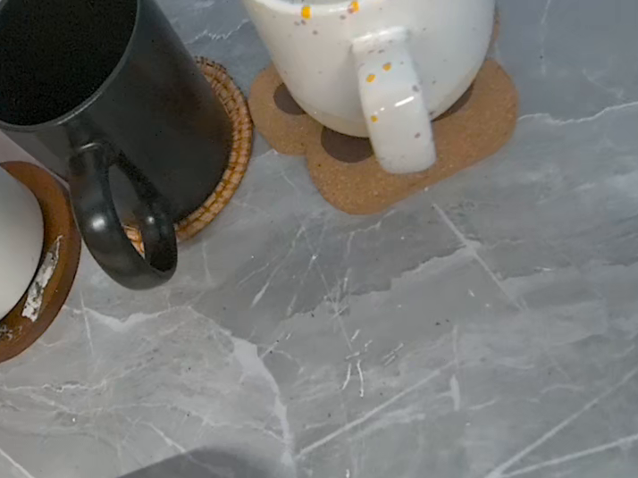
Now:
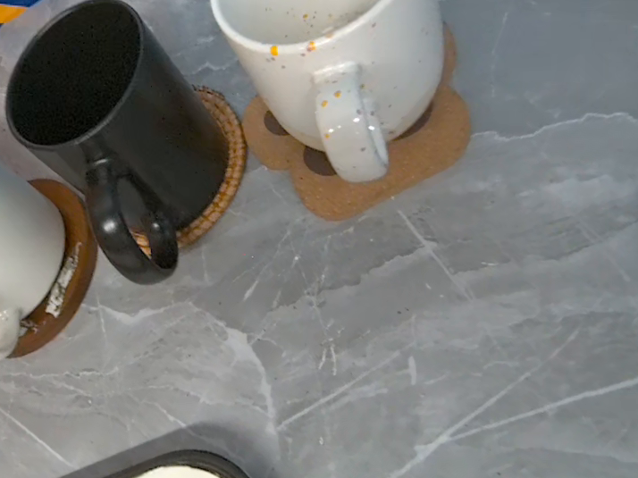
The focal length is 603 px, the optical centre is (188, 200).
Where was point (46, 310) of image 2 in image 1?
[22, 313]
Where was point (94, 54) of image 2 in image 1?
[79, 17]
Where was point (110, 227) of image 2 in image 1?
[99, 224]
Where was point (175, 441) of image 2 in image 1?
[174, 471]
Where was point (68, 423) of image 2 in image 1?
[48, 443]
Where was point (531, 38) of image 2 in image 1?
[587, 6]
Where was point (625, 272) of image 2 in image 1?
out of view
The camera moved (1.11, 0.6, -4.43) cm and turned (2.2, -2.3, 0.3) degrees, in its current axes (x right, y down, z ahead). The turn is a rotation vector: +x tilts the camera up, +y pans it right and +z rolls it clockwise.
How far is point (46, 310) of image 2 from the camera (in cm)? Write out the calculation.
Match in image 1: (22, 313)
Lens distortion: small, but non-square pixels can throw off triangulation
Estimated depth: about 35.3 cm
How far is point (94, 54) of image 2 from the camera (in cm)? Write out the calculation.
Match in image 1: (79, 17)
Lens distortion: small, but non-square pixels can throw off triangulation
Estimated depth: about 31.9 cm
